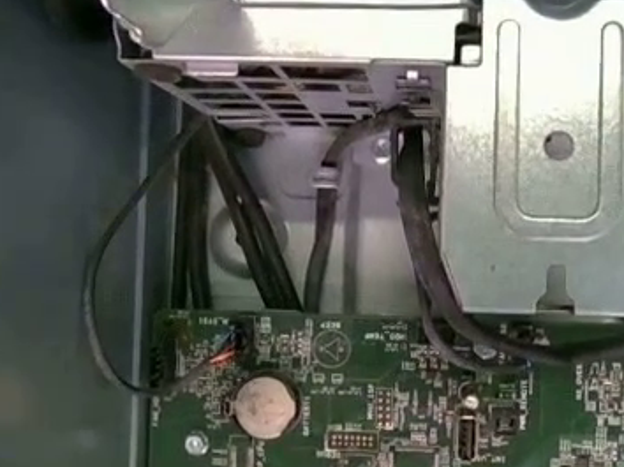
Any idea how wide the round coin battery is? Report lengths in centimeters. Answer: 2.0
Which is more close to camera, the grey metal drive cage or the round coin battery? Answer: grey metal drive cage
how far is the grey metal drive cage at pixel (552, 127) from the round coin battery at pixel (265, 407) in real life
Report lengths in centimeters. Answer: 13.4
